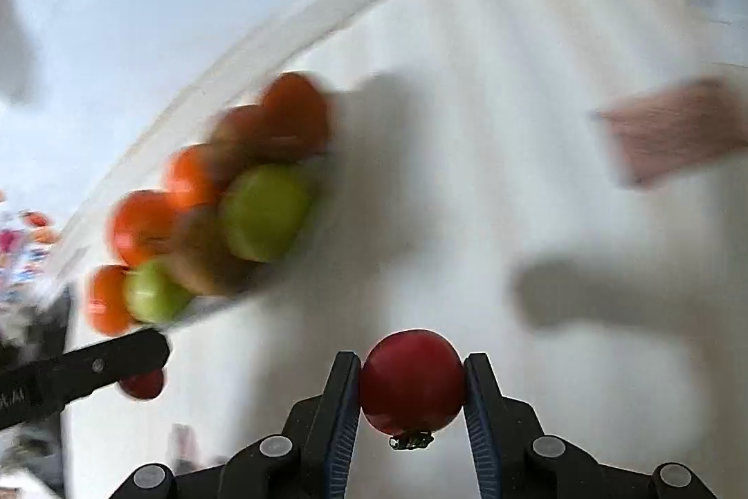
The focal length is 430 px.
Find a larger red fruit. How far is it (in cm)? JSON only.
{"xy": [412, 389], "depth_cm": 10.5}
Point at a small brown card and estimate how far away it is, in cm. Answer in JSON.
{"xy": [679, 135], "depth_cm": 16.5}
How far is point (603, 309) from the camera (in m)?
0.17
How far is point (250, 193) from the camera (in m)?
0.22
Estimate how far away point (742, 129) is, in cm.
14.7
